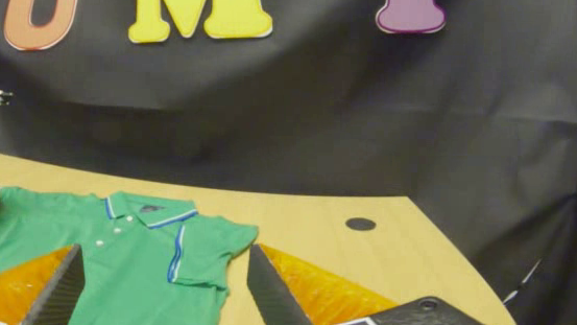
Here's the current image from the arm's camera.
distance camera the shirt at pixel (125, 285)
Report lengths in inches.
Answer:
It's roughly 13.8 in from the lens.
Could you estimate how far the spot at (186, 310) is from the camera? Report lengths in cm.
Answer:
Roughly 33.0 cm.
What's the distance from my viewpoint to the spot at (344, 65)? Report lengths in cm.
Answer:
It's 63.3 cm away.
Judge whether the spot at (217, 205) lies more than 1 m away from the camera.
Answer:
No
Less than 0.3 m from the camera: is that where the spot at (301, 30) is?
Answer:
No
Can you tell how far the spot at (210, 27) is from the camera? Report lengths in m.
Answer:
It's roughly 0.630 m from the lens.
